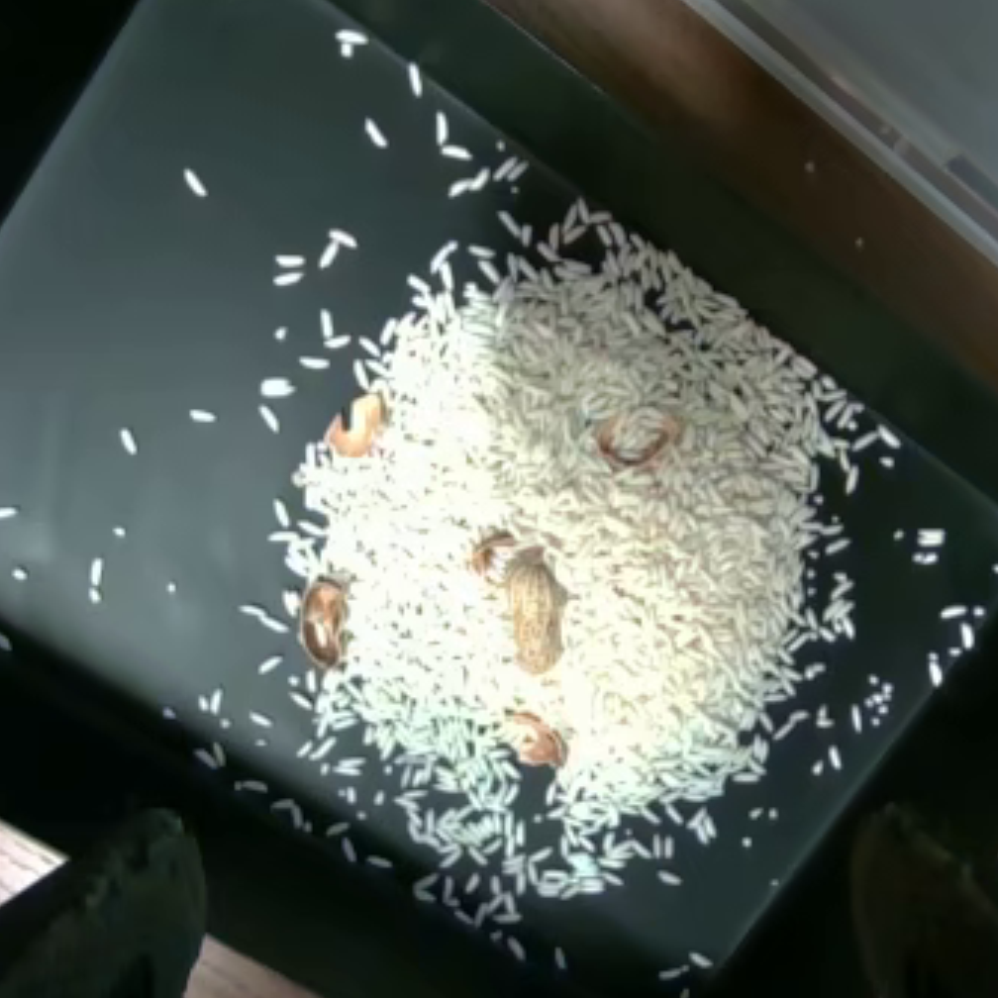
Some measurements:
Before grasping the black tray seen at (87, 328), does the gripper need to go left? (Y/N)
Y
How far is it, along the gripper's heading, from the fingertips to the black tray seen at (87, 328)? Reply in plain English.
The forward distance from the fingertips along the approach axis to the black tray seen at (87, 328) is 0.141 metres.
